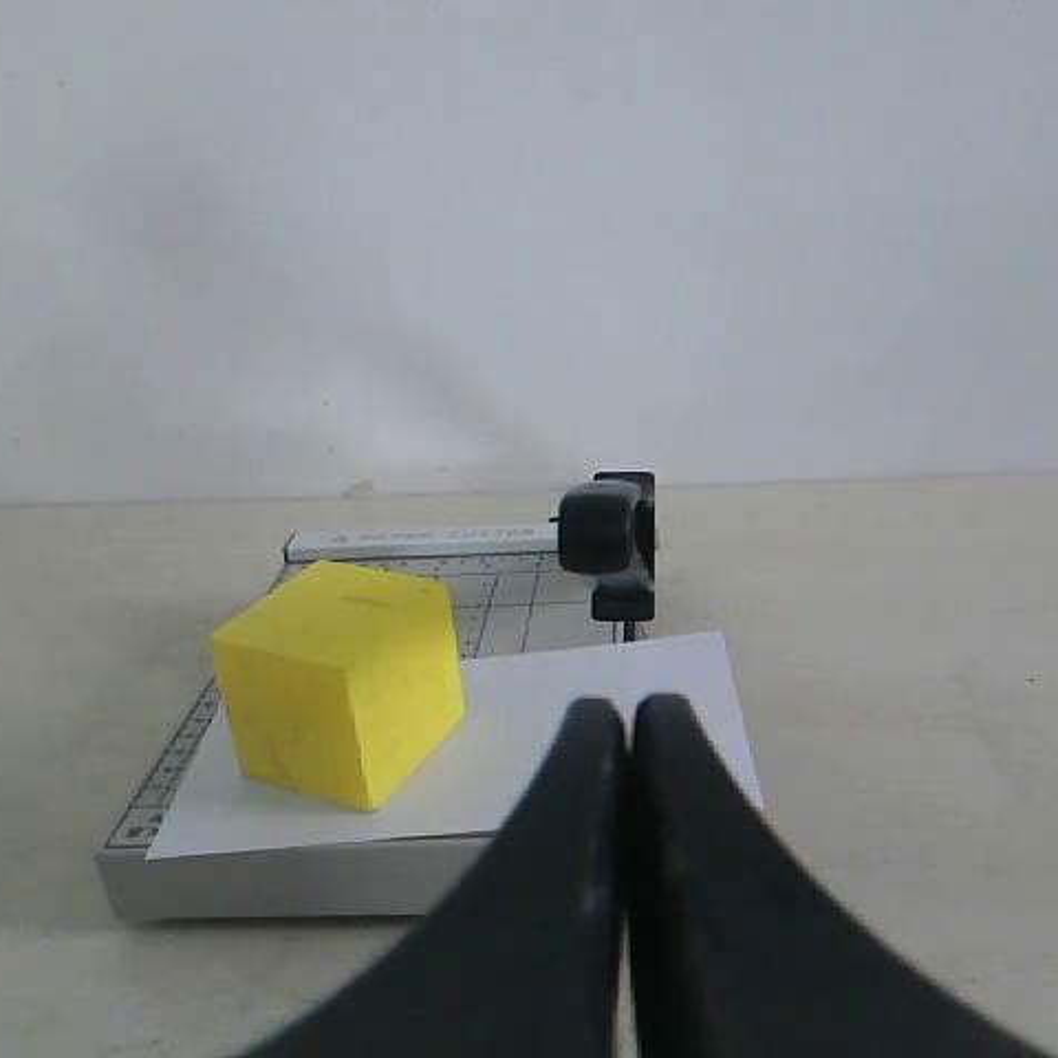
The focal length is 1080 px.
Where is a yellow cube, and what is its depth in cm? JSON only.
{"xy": [340, 666], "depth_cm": 36.2}
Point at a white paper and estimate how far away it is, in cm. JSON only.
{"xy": [477, 772], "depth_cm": 39.8}
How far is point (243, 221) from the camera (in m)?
0.641
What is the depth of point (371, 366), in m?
0.677
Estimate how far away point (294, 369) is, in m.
0.681
